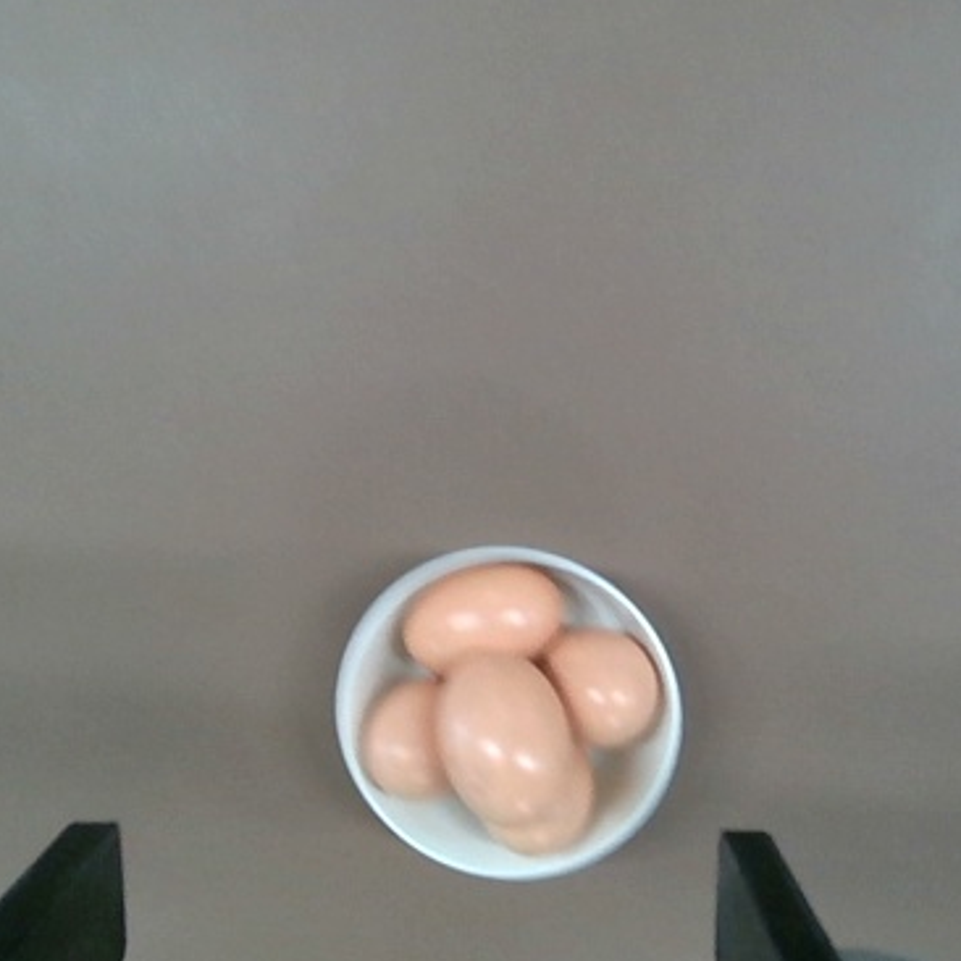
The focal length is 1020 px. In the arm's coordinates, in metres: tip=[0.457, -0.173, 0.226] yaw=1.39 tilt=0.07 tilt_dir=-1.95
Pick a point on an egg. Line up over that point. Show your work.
Egg: pixel (502, 607)
Where the gripper would land: (498, 592)
Offset right in the image ≈ 0.002 m
Offset up in the image ≈ -0.005 m
Image right, in the arm's axes = (cos(yaw), sin(yaw)) = (cos(1.39), sin(1.39)) = (0.180, 0.984)
Image up, in the arm's axes = (-sin(yaw), cos(yaw)) = (-0.984, 0.180)
Move = offset right · image right + offset up · image up = 0.002 · (0.180, 0.984) + (-0.005) · (-0.984, 0.180) = (0.005, 0.001) m
Target = tip + move = (0.457, -0.173) + (0.005, 0.001) = (0.462, -0.172) m
Distance to move = √(0.005² + 0.001²) = 0.005 m
Lined up before moving (within 0.02 m)? 0.005 < 0.02, so yes
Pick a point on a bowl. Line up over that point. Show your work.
Bowl: pixel (439, 828)
Where the gripper would land: (498, 592)
Offset right in the image ≈ -0.022 m
Offset up in the image ≈ -0.084 m
Image right, in the arm's axes = (cos(yaw), sin(yaw)) = (cos(1.39), sin(1.39)) = (0.180, 0.984)
Image up, in the arm's axes = (-sin(yaw), cos(yaw)) = (-0.984, 0.180)
Move = offset right · image right + offset up · image up = -0.022 · (0.180, 0.984) + (-0.084) · (-0.984, 0.180) = (0.079, -0.037) m
Target = tip + move = (0.457, -0.173) + (0.079, -0.037) = (0.536, -0.210) m
Distance to move = √(0.079² + (-0.037)²) = 0.087 m
Lined up before moving (within 0.02 m)? 0.087 ≥ 0.02, so no
